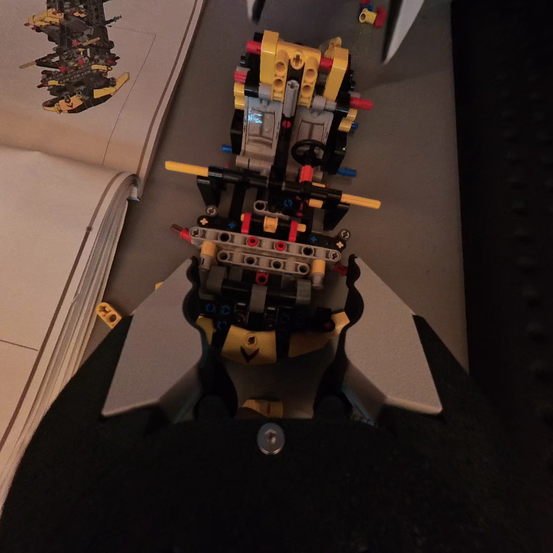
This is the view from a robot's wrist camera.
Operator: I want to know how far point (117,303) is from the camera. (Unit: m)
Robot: Roughly 0.14 meters from the viewpoint.
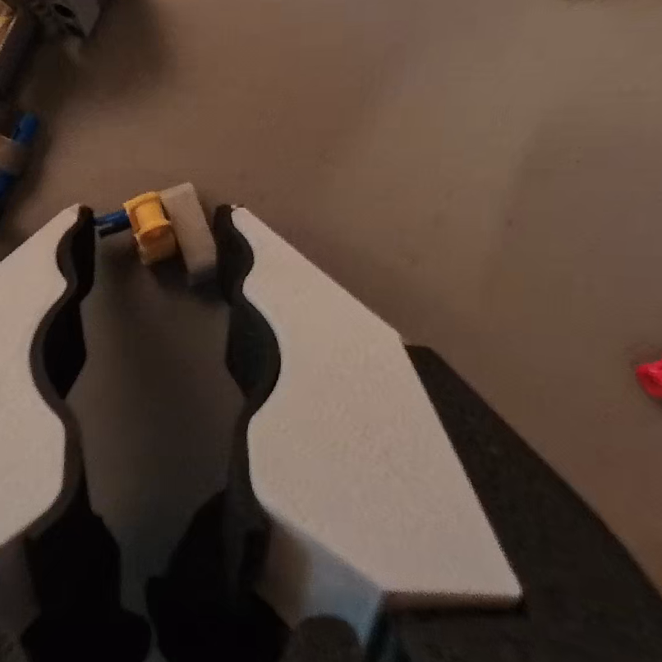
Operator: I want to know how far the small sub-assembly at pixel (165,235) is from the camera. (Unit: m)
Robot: Roughly 0.14 meters from the viewpoint.
